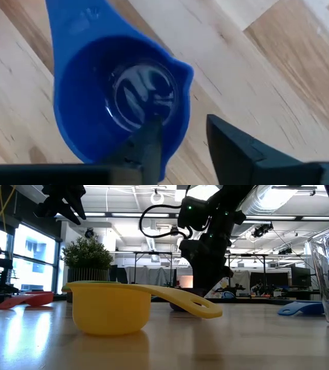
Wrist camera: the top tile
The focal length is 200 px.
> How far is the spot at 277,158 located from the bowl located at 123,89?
about 10.8 centimetres
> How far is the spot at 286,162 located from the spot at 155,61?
about 8.9 centimetres
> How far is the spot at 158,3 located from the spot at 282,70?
about 9.6 centimetres
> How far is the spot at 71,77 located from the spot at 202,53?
about 8.5 centimetres
